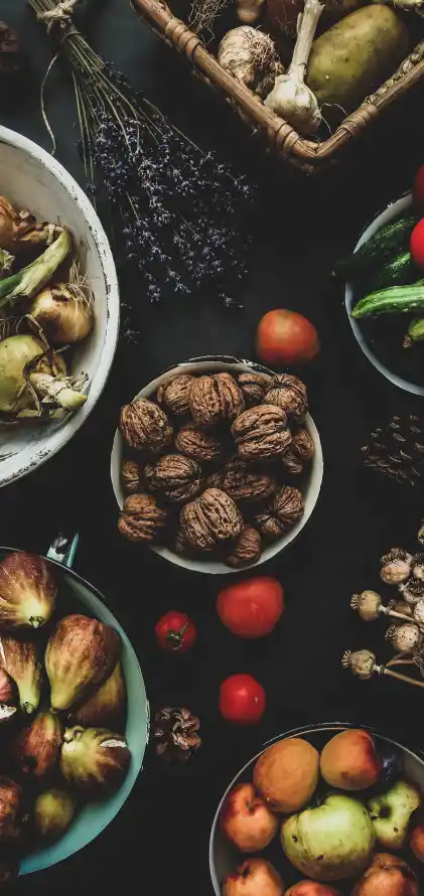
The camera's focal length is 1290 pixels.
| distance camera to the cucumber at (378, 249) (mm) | 933 |
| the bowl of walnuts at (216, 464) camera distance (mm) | 940 |
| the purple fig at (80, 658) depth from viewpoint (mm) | 897 |
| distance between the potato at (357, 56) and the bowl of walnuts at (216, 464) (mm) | 306 |
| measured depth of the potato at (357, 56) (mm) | 907 |
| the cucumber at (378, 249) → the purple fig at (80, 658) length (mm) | 362 |
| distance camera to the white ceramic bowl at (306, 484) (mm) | 933 |
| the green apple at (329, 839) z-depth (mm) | 925 |
